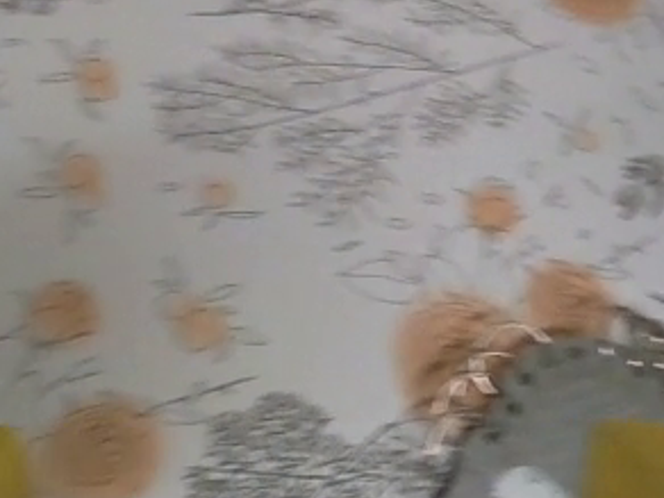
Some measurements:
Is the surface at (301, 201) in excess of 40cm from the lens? no
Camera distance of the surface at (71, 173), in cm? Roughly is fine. 26
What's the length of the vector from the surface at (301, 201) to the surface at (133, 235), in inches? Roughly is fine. 2
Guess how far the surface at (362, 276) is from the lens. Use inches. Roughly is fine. 11
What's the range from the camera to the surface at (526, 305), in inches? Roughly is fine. 11
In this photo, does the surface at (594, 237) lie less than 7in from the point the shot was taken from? no
